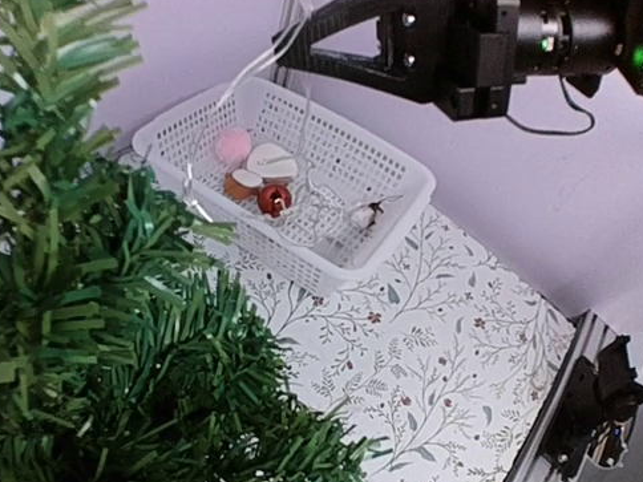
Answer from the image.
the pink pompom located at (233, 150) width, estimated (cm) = 5.4
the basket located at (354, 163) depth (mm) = 650
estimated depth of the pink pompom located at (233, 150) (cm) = 64.4
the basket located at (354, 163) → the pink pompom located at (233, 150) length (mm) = 181
